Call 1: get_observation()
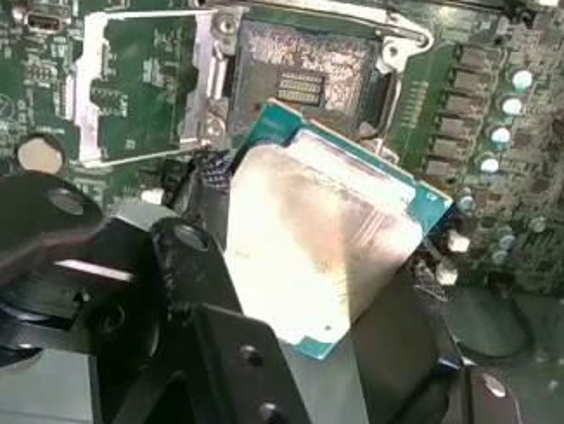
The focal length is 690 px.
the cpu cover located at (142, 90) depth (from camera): 12.1 in
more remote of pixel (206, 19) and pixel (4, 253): Pixel (206, 19)
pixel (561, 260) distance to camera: 13.9 in
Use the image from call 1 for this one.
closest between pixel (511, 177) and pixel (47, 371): Pixel (47, 371)
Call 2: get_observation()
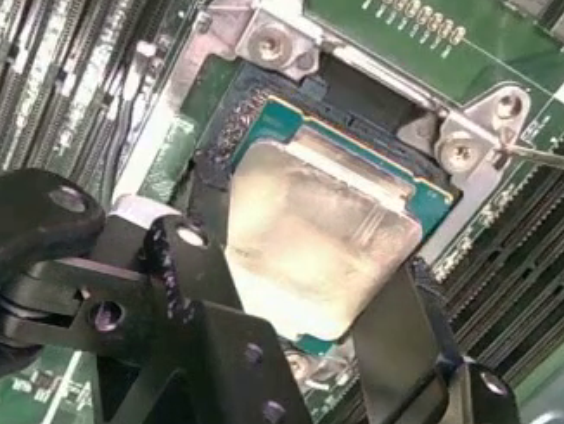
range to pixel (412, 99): 5.7 in
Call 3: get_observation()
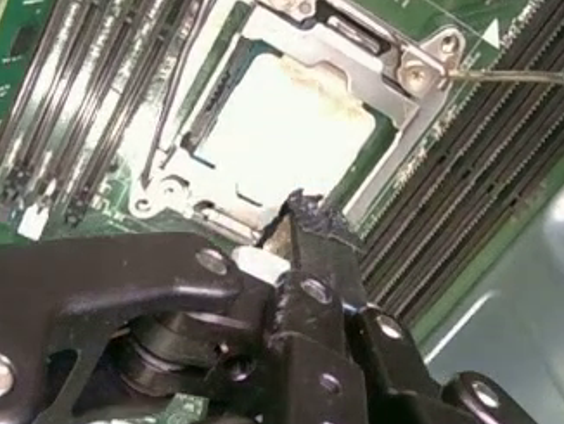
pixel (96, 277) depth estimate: 3.7 in
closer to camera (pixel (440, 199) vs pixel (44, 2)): Pixel (44, 2)
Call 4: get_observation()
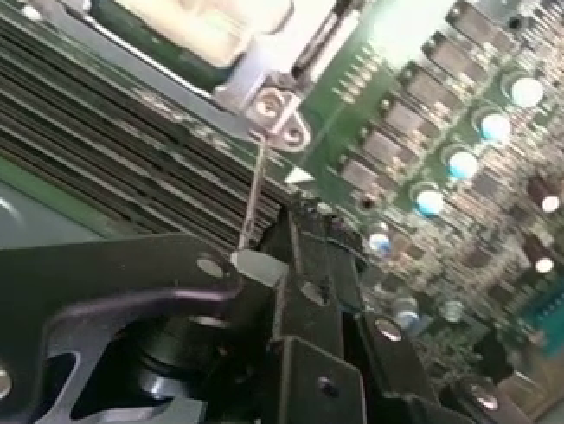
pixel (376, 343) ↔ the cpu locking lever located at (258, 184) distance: 3.9 in
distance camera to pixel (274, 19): 7.4 in
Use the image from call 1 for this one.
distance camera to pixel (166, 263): 4.1 in
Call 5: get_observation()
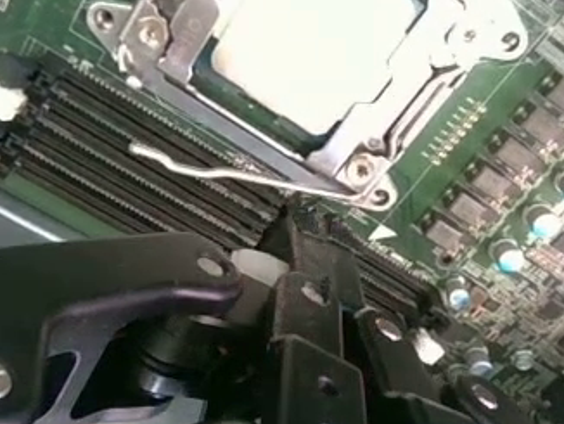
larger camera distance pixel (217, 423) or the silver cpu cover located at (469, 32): The silver cpu cover located at (469, 32)
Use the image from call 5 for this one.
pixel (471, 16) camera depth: 7.3 in
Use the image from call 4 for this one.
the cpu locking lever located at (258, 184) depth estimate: 8.2 in
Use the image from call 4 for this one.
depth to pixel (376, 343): 4.6 in
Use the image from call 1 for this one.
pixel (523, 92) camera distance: 12.2 in
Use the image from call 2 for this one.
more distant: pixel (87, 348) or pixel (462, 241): Pixel (462, 241)
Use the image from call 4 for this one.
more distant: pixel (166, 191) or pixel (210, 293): Pixel (166, 191)
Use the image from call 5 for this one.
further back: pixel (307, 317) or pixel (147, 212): Pixel (147, 212)
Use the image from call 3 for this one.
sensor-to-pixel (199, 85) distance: 8.3 in
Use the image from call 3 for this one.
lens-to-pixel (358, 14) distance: 7.9 in
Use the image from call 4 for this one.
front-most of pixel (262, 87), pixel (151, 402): Pixel (151, 402)
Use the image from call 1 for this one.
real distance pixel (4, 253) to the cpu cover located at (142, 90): 9.1 in
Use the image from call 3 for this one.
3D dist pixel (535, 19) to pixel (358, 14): 2.1 in
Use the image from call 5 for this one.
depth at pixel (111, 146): 7.9 in
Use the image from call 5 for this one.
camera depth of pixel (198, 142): 8.0 in
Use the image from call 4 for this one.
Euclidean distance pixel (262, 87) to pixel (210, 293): 4.1 in
